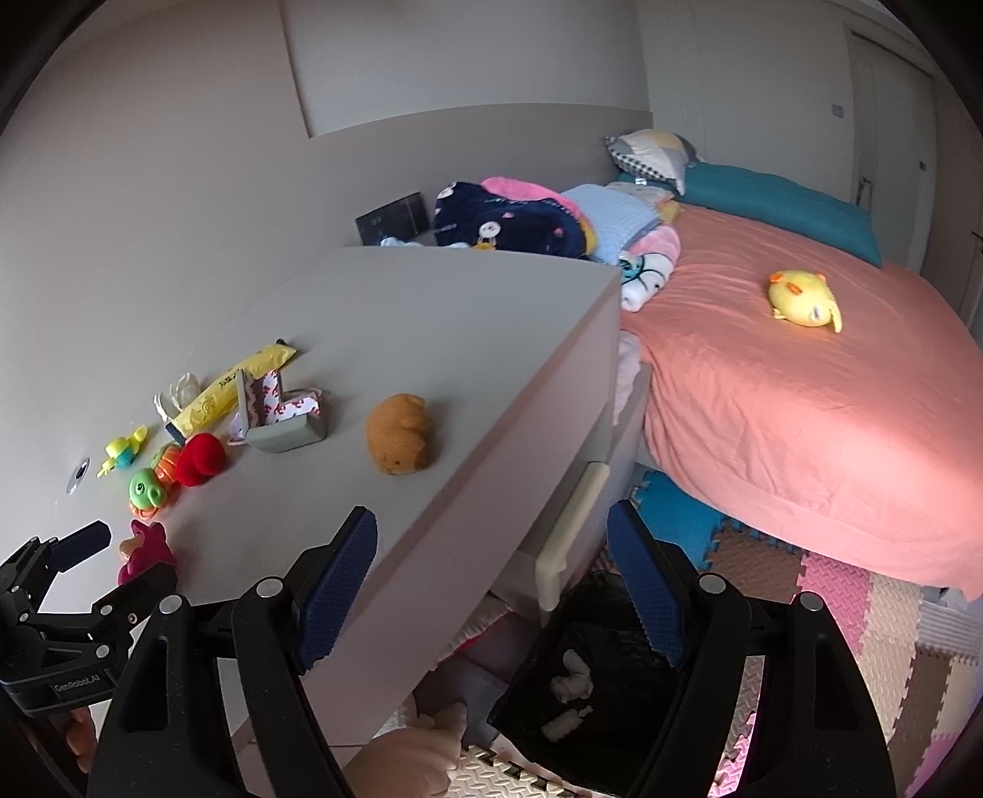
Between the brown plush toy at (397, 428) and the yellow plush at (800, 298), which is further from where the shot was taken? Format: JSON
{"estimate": "yellow plush"}

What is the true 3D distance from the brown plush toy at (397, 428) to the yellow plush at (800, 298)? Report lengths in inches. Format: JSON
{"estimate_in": 37}

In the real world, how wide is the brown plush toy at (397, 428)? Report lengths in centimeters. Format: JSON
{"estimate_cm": 4}

